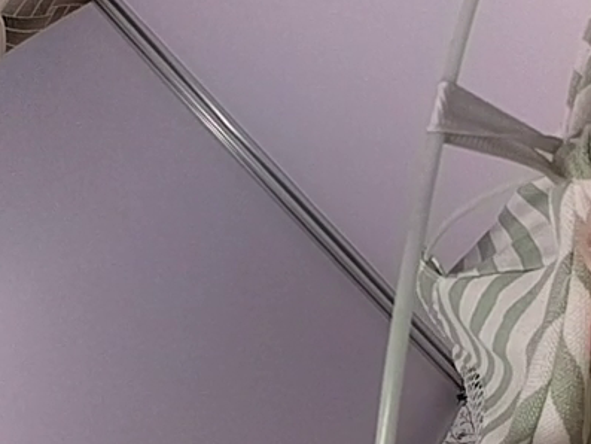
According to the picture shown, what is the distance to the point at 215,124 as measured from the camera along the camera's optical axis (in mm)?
804

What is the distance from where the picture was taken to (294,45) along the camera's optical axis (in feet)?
2.054

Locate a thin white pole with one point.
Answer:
(405, 289)

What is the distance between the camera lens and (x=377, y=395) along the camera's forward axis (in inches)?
31.44

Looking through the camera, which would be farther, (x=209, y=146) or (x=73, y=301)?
(x=209, y=146)

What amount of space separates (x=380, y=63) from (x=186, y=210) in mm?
362

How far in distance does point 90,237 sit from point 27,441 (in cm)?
28.8

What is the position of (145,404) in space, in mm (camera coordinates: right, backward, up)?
(-210, -640, -241)

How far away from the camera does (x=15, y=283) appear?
610 mm

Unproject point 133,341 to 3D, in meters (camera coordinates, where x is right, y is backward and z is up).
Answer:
(-0.225, -0.661, -0.159)

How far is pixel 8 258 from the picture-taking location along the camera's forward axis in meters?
0.614

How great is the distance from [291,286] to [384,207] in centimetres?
19.6

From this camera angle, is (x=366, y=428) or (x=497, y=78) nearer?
(x=497, y=78)

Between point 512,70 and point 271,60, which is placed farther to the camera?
point 271,60

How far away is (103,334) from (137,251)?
12.7 cm

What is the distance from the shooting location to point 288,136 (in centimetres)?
75.0

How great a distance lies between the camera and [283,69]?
2.182 feet

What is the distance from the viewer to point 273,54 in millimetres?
660
